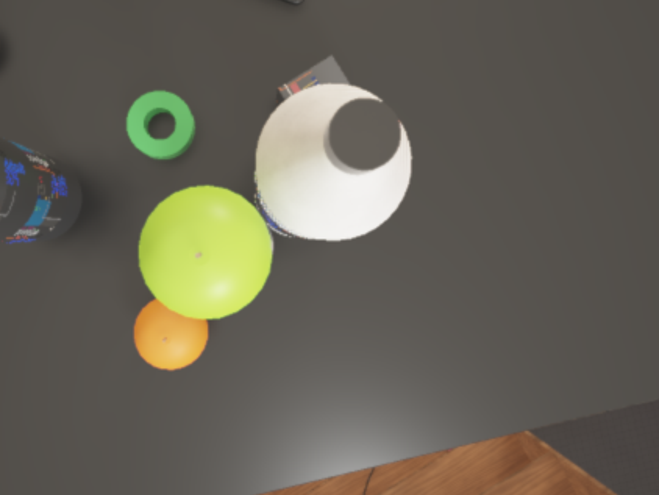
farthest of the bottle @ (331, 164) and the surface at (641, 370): the surface at (641, 370)
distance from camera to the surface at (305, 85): 0.471 m
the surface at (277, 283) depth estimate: 0.512 m
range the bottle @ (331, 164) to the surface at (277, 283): 0.306 m
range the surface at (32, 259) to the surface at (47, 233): 0.057 m
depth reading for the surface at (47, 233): 0.438 m
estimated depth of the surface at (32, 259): 0.473 m
